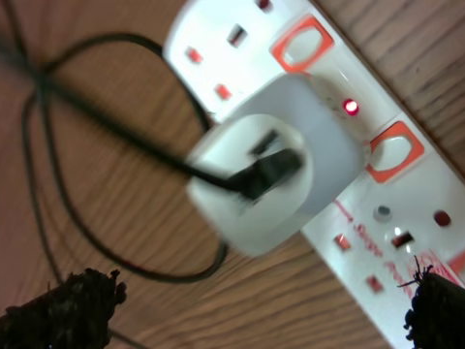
Still short of the red light @ column 352, row 108 after the jaws advance 0.02 metres straight ahead? Answer yes or no.
yes
The red light @ column 352, row 108 sits on which side of the fingers, left or right?
right
What is the depth value of the white adapter? In m, please. Round it.
0.10 metres
In the wrist camera image, what side-to-side and up-down translation aligns the tool tip with the white adapter? In m, please. Round it.
0.01 metres to the right and 0.05 metres up
